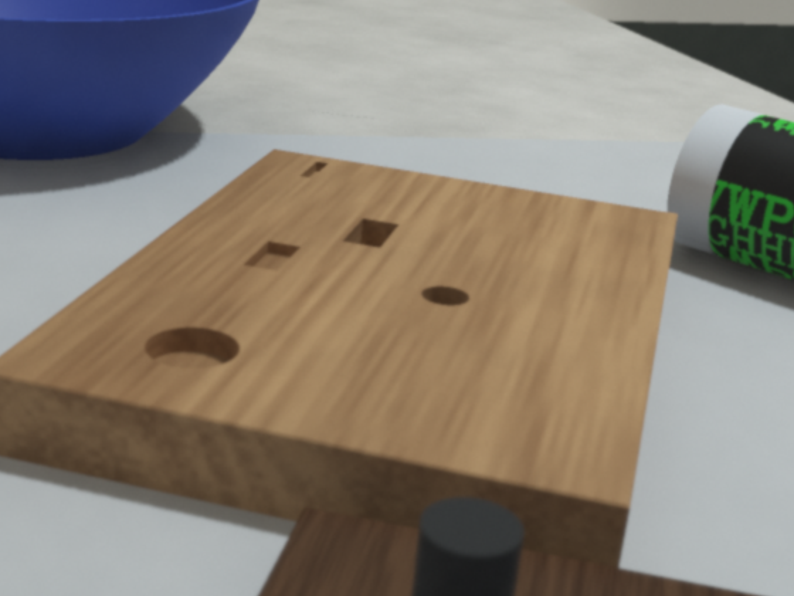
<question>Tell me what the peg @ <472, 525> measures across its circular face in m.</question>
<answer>0.014</answer>
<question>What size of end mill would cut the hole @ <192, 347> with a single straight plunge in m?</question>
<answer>0.021</answer>
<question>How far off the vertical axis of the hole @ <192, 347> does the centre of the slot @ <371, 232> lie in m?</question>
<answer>0.091</answer>
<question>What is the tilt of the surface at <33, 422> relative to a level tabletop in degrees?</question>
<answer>90</answer>
